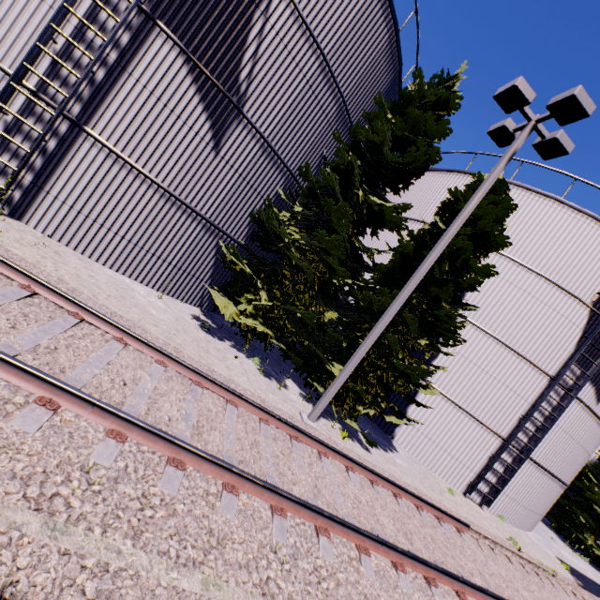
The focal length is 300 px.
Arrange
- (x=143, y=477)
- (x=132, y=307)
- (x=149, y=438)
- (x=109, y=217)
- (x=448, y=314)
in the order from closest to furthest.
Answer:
(x=143, y=477) → (x=149, y=438) → (x=132, y=307) → (x=109, y=217) → (x=448, y=314)

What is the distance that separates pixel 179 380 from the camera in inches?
214

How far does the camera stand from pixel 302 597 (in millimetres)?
3322

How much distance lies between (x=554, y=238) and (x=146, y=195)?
15105mm

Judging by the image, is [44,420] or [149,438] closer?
[44,420]

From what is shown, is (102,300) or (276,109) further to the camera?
(276,109)

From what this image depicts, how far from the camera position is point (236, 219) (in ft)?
33.3

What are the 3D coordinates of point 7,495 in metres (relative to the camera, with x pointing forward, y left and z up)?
(2.42, 2.36, -1.58)

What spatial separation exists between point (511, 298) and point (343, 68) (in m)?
10.7

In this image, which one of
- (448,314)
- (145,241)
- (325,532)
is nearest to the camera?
(325,532)

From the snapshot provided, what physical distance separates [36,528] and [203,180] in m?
8.50

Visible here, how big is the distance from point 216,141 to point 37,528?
8964 millimetres

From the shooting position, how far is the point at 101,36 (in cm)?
672

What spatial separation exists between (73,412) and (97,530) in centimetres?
128

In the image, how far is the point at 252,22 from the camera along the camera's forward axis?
800 centimetres

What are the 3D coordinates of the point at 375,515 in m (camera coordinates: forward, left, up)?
(5.77, -1.45, -4.14)

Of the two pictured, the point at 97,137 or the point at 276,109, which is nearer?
the point at 97,137

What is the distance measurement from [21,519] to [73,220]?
7.60 metres

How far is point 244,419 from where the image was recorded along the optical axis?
5707 millimetres

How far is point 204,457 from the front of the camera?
3.79 m

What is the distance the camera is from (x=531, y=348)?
39.3 ft

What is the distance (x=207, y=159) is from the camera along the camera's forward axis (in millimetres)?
8750

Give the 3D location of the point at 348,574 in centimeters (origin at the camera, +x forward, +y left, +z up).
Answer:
(398, -64, -363)
